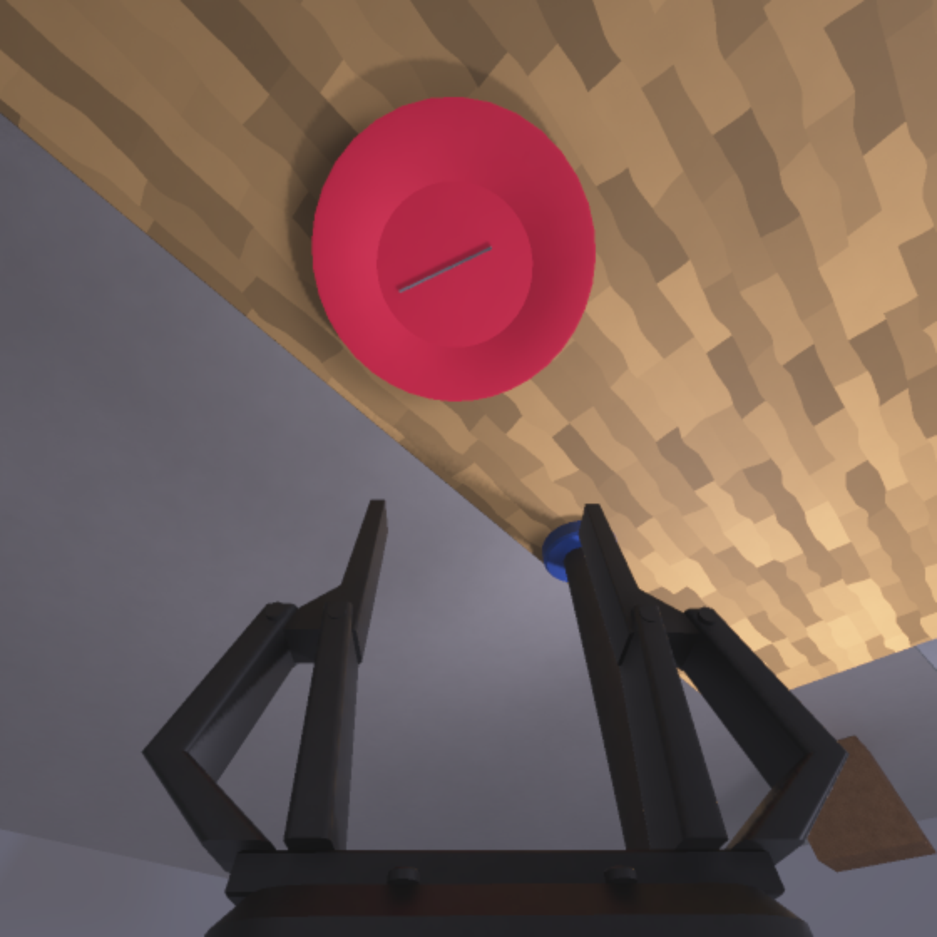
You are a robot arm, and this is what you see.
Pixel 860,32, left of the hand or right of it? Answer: Right.
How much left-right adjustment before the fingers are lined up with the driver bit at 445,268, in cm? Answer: Left: 2.1 cm.
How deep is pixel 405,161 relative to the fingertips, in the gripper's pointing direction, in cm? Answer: 25.9 cm.
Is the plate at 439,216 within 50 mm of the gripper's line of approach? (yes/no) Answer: No.
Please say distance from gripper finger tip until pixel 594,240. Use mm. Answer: 274 mm.
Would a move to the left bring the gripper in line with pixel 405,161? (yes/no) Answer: Yes.
